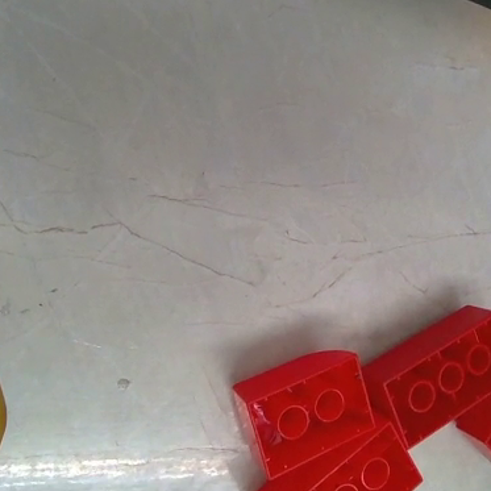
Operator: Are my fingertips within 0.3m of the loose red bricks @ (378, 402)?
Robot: Yes.
